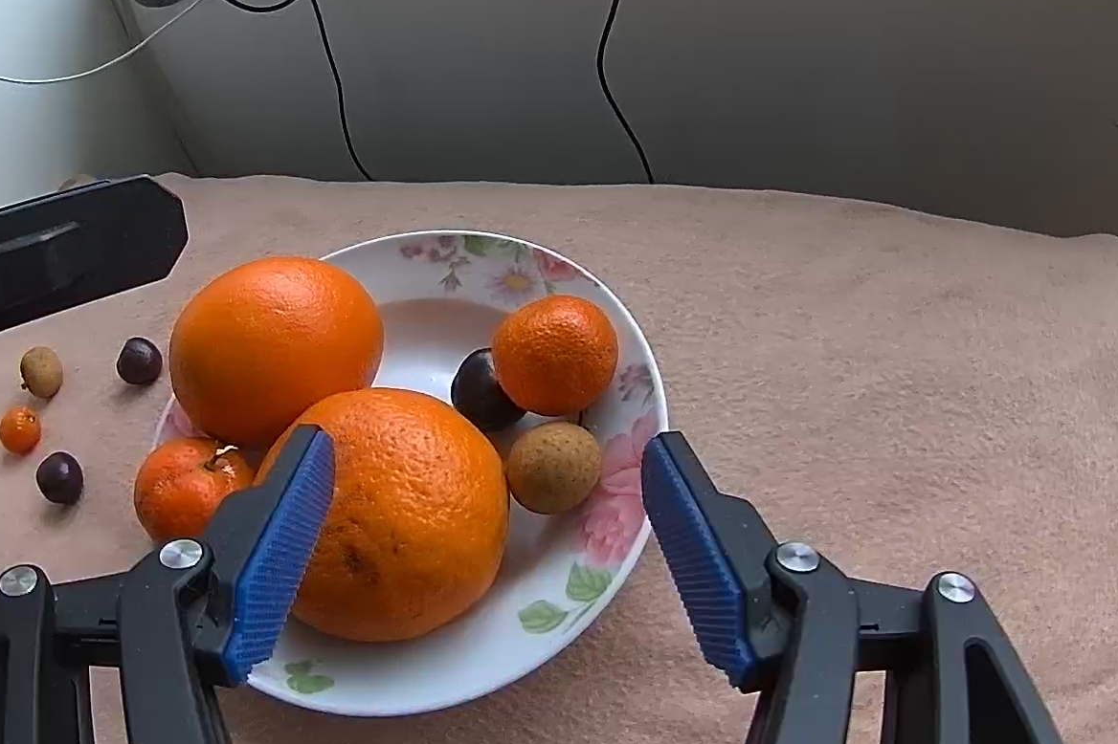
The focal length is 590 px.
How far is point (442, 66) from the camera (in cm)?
42.0
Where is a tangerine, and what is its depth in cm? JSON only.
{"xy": [413, 536], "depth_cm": 12.6}
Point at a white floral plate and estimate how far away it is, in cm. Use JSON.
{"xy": [444, 291], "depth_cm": 23.2}
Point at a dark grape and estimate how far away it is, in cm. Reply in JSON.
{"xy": [142, 360], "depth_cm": 25.3}
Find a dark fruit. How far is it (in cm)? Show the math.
Location: (477, 394)
Endpoints: (463, 362), (499, 429)
Span in the image = √((499 - 463)² + (429 - 362)²) = 76 px
Physical span ≈ 2.6 cm
Distance = focal length × physical span / span in the image = 590 × 2.6 / 76 = 20.2 cm
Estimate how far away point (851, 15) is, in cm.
29.2
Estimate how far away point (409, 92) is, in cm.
44.6
